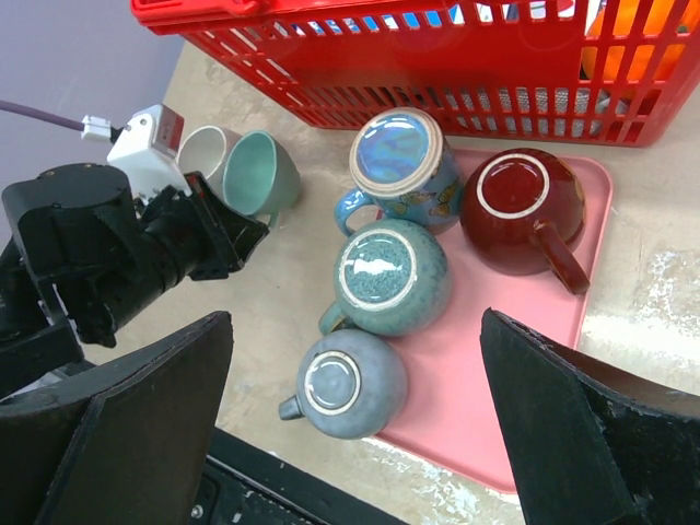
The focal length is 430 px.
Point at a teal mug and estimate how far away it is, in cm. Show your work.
Location: (260, 174)
Edges: (231, 153), (288, 207)
Size in the image = sqrt((288 - 231)^2 + (207 - 153)^2) = 79 px
Real size: about 9.0 cm
Distance from the camera = focal length * real size / size in the image = 430 * 9.0 / 79 = 49.0 cm
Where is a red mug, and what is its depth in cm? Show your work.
Location: (523, 202)
Edges: (519, 148), (526, 273)
Size in the image = sqrt((526 - 519)^2 + (273 - 148)^2) = 125 px
Real size: about 10.7 cm
Distance from the camera = focal length * real size / size in the image = 430 * 10.7 / 125 = 36.8 cm
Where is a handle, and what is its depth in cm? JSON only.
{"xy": [564, 265], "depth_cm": 33.9}
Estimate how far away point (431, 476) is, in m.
0.395
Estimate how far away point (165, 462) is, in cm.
9.9
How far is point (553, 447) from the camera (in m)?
0.093
